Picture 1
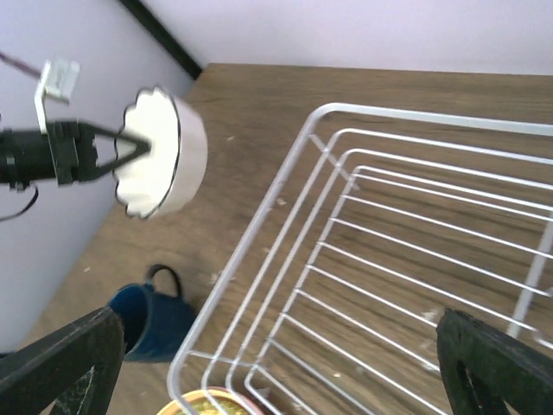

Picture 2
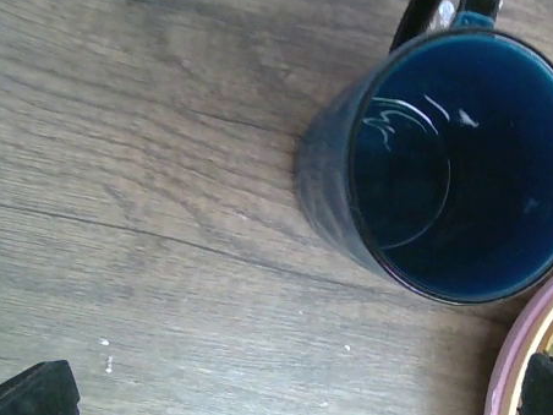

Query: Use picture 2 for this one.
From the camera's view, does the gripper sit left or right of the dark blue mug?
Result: left
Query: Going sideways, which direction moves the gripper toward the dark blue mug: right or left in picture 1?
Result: left
